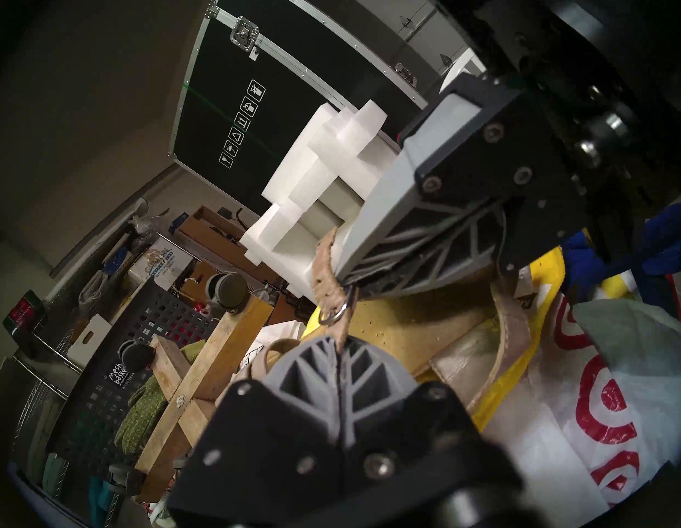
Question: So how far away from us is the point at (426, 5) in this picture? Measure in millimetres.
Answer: 1938

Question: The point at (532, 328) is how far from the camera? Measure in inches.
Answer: 5.6

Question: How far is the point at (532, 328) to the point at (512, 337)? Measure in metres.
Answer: 0.068

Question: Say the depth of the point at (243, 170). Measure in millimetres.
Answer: 1329

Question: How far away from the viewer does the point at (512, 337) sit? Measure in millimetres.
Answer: 94

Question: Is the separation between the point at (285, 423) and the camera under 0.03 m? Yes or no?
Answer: no

